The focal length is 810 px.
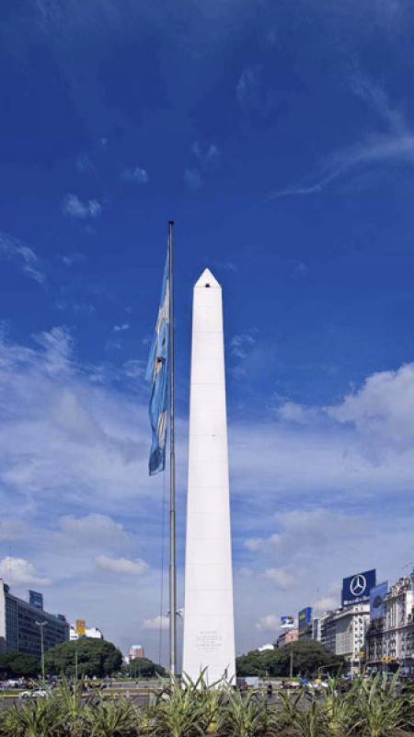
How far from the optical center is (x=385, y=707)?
1077cm

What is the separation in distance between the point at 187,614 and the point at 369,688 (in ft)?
61.8

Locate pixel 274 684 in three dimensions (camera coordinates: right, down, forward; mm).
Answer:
(6008, 27998, 72000)

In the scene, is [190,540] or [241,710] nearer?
[241,710]

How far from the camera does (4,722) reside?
10812mm

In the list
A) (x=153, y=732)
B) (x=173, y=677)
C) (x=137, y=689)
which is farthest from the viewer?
(x=137, y=689)

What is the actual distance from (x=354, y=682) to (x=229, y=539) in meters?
19.1

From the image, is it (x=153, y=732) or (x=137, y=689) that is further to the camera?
(x=137, y=689)

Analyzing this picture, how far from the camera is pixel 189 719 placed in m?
10.3

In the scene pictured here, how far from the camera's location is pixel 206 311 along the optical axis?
32.8m

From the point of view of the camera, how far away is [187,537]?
30188mm

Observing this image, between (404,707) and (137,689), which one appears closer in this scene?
(404,707)

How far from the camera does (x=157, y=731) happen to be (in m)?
10.4

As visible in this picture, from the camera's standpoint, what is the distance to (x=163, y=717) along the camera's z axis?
1048cm

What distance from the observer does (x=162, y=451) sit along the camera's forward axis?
19391mm

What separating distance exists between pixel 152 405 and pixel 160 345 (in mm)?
1532

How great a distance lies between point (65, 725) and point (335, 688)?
3682 millimetres

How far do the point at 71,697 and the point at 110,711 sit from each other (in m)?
0.67

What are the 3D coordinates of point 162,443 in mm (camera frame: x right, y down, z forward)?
(-1069, 1796, 19406)

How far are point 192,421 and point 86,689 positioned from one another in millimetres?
39481

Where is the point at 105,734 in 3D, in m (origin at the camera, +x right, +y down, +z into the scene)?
(-1.30, 4.66, 10.34)

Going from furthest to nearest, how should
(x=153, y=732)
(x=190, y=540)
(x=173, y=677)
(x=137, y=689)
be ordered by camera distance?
(x=137, y=689) > (x=190, y=540) > (x=173, y=677) > (x=153, y=732)

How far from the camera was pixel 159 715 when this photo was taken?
1060cm
